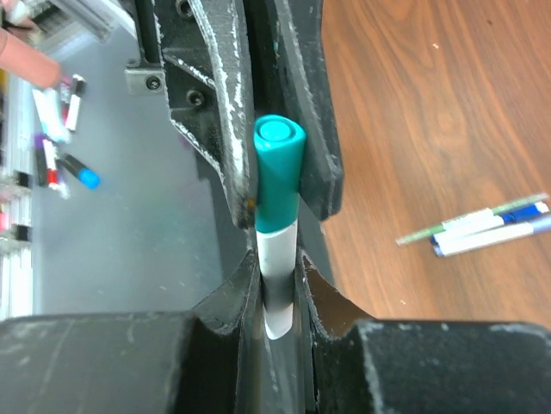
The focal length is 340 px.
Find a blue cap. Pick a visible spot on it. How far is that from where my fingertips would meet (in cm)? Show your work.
Where the fingertips would meet: at (279, 253), depth: about 14.9 cm
Blue cap: at (280, 138), depth: about 7.6 cm
Ahead = object depth - fingertip depth = 7.6 - 14.9 = -7.3 cm
Right of the fingertips: about 0.1 cm
Down from the fingertips: about -3.4 cm
Total distance = sqrt(ahead^2 + right^2 + down^2) = sqrt((-7.3)^2 + 0.1^2 + (-3.4)^2) = 8.1 cm
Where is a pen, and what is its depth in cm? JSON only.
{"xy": [456, 246], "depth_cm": 35.9}
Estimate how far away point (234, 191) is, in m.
0.08
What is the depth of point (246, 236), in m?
0.46
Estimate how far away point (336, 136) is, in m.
0.08
